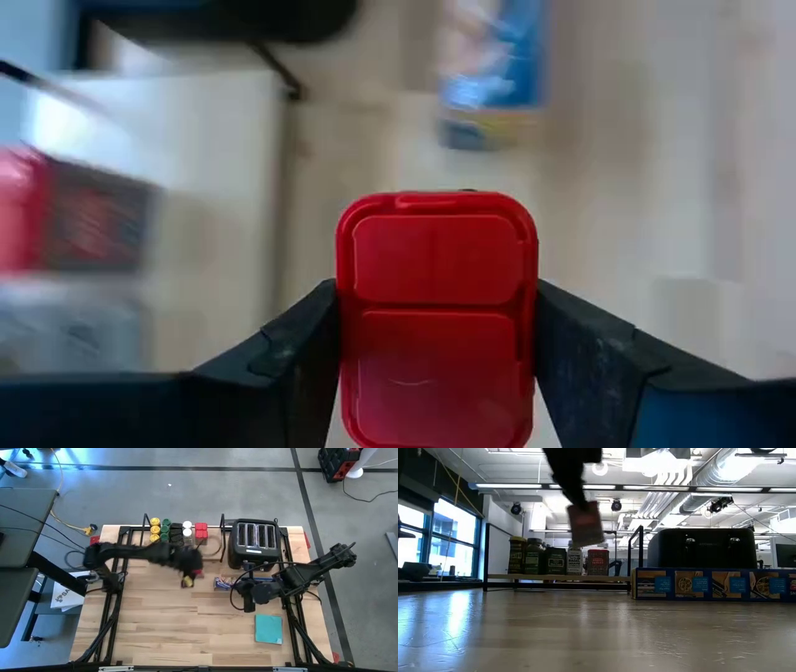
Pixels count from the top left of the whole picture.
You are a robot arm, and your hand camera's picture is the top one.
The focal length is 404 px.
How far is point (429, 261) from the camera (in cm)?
8.8
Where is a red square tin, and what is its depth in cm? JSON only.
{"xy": [437, 310], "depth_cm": 8.8}
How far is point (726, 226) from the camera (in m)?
0.248
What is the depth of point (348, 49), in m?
0.312
